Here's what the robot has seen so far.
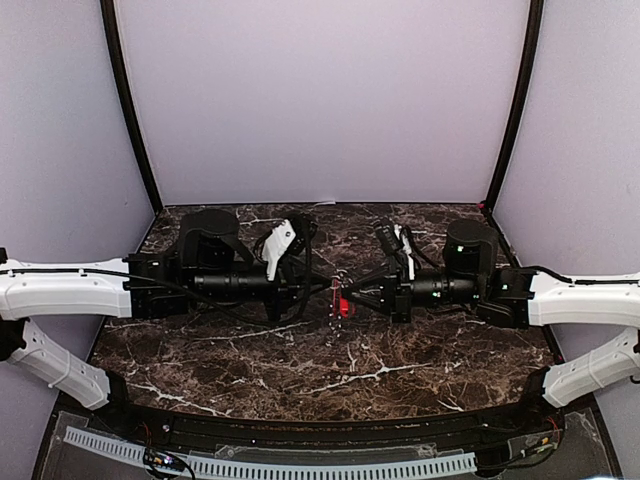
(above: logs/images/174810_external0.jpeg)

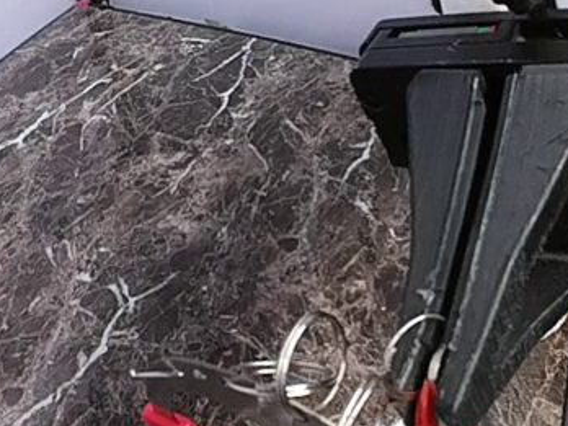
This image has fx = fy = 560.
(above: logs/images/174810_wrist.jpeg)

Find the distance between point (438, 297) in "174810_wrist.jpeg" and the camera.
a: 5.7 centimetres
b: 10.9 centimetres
b: 10.9 centimetres
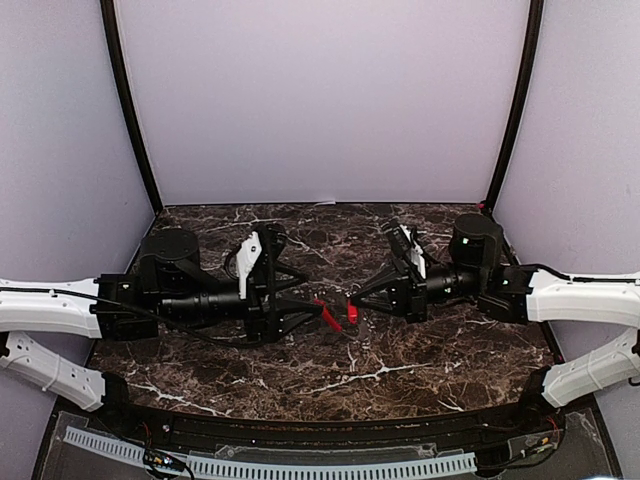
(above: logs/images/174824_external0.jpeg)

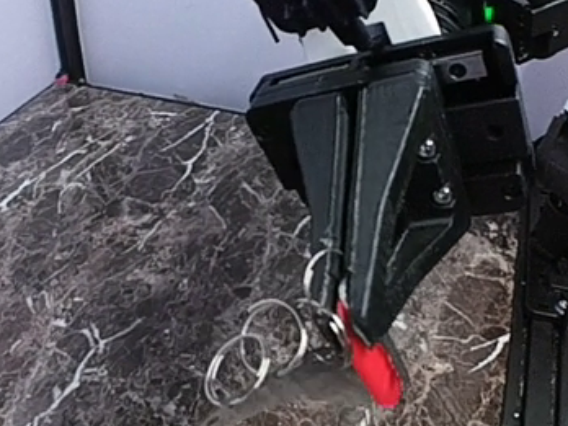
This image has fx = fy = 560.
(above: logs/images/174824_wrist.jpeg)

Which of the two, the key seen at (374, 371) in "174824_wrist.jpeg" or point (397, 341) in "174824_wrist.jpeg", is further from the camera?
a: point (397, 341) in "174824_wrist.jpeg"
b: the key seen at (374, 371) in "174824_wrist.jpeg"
a: point (397, 341) in "174824_wrist.jpeg"
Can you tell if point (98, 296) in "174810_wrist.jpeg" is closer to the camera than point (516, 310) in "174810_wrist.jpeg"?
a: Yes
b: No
b: No
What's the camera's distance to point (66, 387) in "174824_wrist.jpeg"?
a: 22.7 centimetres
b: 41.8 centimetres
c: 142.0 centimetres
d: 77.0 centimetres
b: 41.8 centimetres
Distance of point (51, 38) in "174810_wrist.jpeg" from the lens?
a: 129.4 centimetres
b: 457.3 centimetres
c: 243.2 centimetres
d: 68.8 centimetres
d: 68.8 centimetres
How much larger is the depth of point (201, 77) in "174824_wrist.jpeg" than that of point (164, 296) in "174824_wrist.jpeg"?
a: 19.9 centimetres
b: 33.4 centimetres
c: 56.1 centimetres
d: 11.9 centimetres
b: 33.4 centimetres
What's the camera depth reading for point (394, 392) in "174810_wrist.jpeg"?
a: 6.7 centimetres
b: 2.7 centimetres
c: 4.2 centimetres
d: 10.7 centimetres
d: 10.7 centimetres
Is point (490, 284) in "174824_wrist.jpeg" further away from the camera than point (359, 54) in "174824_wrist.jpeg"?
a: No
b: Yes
b: Yes
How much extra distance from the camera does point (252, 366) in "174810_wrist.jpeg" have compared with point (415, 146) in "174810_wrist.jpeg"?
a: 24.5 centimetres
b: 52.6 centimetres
a: 24.5 centimetres
